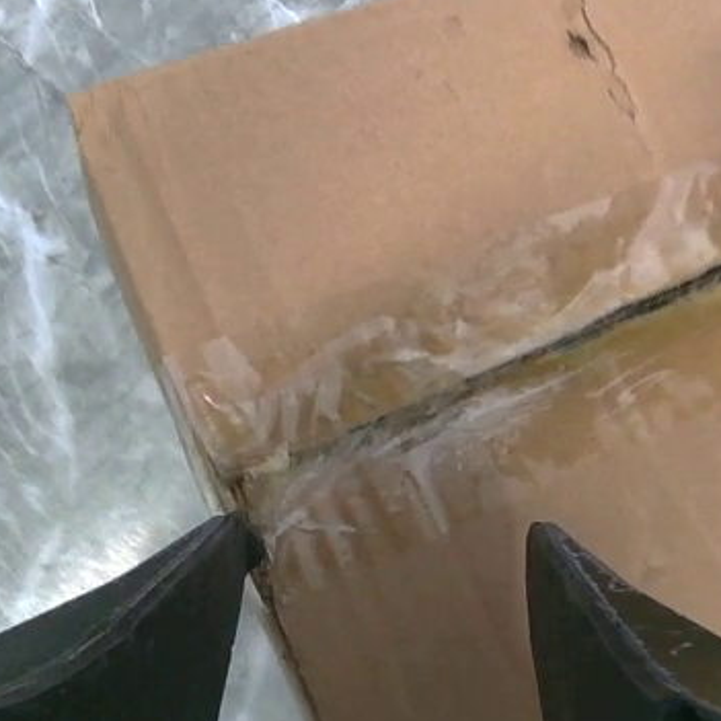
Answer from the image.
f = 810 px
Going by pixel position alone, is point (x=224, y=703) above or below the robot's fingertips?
below

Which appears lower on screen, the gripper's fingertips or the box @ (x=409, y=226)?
the gripper's fingertips

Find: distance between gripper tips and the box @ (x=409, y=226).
0.063 metres

